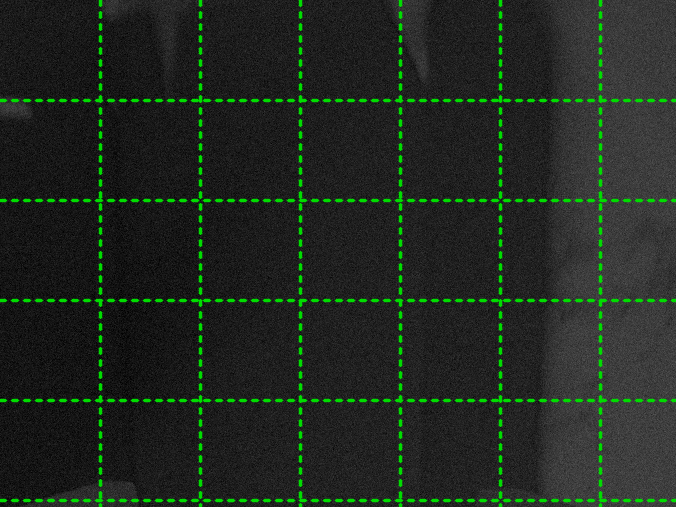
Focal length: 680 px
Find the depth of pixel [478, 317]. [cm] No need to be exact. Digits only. 24
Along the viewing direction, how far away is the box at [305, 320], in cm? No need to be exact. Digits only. 30
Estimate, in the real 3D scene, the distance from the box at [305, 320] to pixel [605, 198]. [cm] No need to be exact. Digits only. 14
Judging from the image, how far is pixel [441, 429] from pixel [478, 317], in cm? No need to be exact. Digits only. 5
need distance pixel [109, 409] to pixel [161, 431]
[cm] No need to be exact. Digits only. 3
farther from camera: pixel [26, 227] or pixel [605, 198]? pixel [26, 227]
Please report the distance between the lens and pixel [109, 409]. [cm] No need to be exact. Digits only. 39
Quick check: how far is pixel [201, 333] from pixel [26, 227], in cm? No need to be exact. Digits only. 11
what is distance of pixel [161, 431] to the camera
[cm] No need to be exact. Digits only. 38
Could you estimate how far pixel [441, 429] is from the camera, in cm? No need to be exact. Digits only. 26
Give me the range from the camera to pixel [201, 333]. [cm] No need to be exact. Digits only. 35
